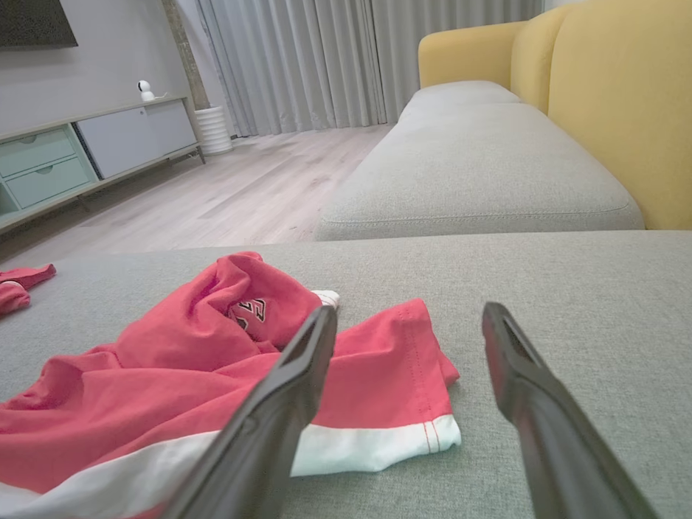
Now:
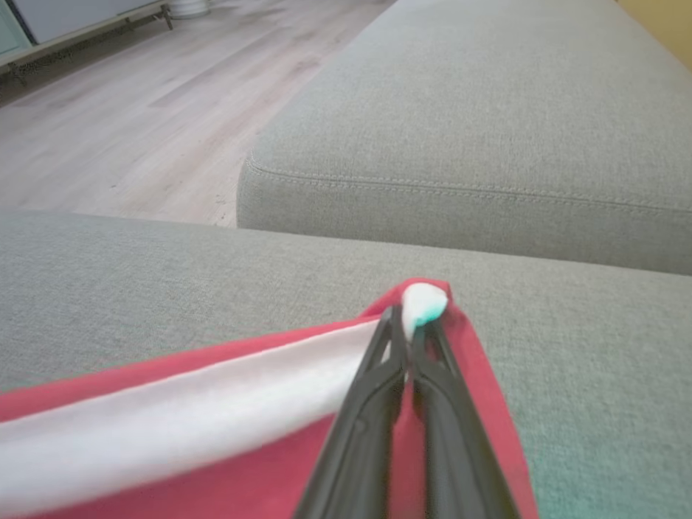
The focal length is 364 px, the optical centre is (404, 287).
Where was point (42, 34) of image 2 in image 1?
[107, 171]
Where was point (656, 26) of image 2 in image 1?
[569, 125]
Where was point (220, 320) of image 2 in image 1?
[350, 252]
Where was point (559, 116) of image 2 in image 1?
[496, 178]
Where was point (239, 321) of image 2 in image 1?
[358, 251]
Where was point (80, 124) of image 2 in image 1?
[143, 235]
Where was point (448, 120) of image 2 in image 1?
[435, 186]
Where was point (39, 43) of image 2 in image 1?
[104, 178]
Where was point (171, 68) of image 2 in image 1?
[211, 191]
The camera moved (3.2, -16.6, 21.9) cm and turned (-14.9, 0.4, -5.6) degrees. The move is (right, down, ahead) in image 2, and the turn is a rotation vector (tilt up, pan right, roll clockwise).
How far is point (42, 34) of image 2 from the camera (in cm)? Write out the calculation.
In image 1: (107, 171)
Lens distortion: too large to triangulate
Depth by eye ≈ 156.0 cm
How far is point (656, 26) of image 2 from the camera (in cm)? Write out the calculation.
In image 1: (569, 125)
Lens distortion: too large to triangulate
Depth by eye ≈ 71.4 cm
